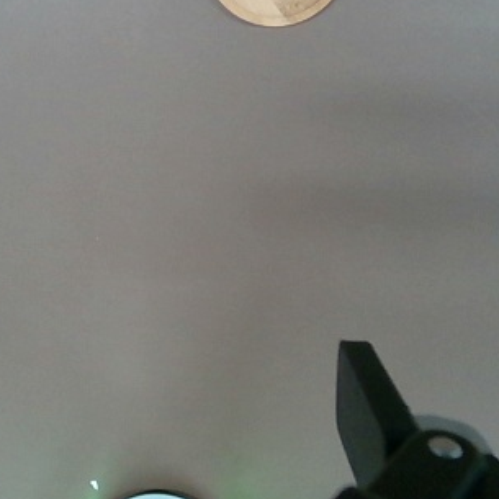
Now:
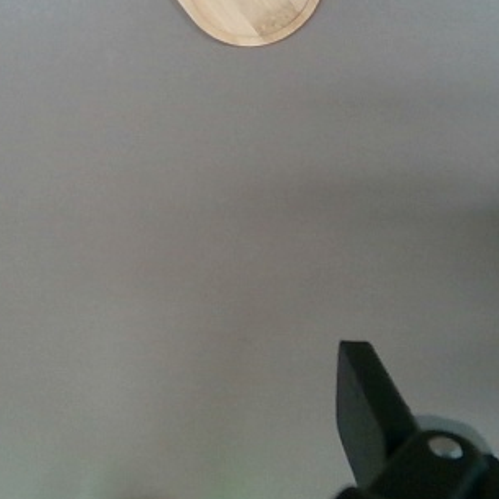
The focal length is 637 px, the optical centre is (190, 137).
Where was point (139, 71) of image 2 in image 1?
[164, 49]
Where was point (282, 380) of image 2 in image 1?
[297, 357]
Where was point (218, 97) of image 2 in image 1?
[241, 76]
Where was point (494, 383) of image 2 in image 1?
out of view
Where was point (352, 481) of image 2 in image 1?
on the gripper
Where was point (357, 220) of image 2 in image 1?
[375, 200]
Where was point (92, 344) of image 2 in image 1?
[111, 317]
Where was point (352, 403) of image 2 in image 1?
on the gripper
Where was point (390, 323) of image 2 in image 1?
[405, 303]
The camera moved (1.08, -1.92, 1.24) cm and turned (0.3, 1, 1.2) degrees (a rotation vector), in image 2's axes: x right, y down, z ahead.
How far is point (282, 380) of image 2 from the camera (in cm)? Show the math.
Match in image 1: (297, 357)
Lens distortion: small
Corrected for the turn = (297, 357) rotated by (-0.3, -1, -1.2) degrees = (290, 358)
Parallax in y = 358 - 380 = -22 px
Pixels from centre = 358 - 137 = 221 px
Depth = (focal length · move down - pixels from centre · move ahead) / parallax = (637 · (-1.92) - 221 · 1.24) / (-22) = (-1223.04 - 274.04) / (-22) = -1497.08 / (-22) = 68.0 cm
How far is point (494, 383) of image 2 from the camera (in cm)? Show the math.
Match in image 1: out of view, so can't triangulate
Depth ≈ 66.5 cm
